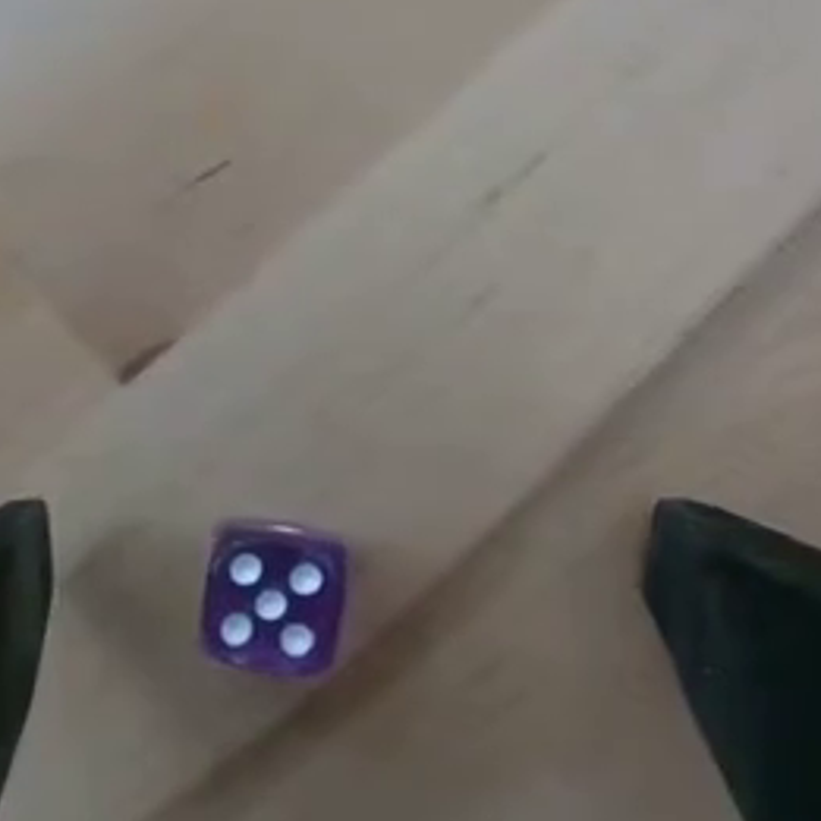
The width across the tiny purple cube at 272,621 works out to 1.4 cm.
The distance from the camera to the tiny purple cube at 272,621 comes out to 9.6 cm.
